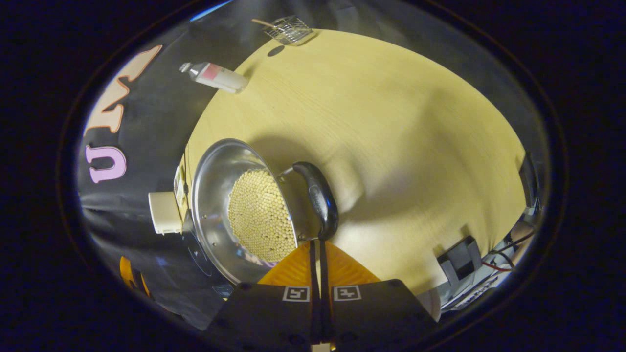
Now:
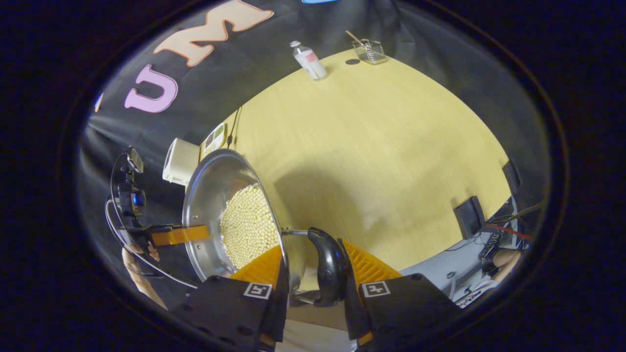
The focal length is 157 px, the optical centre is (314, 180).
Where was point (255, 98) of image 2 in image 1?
[194, 131]
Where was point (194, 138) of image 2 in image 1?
[165, 184]
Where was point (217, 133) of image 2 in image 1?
[178, 178]
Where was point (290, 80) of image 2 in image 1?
[217, 100]
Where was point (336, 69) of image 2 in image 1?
[258, 68]
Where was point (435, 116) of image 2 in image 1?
[408, 102]
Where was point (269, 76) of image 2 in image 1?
[196, 103]
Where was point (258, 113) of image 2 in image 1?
[199, 151]
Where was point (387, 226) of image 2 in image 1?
hidden
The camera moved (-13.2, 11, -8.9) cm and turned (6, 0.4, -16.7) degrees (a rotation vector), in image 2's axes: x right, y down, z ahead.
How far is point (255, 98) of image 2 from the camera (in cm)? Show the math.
Match in image 1: (194, 131)
Lens distortion: too large to triangulate
Depth by eye ≈ 55.9 cm
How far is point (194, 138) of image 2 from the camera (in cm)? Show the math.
Match in image 1: (165, 184)
Lens distortion: too large to triangulate
Depth by eye ≈ 60.9 cm
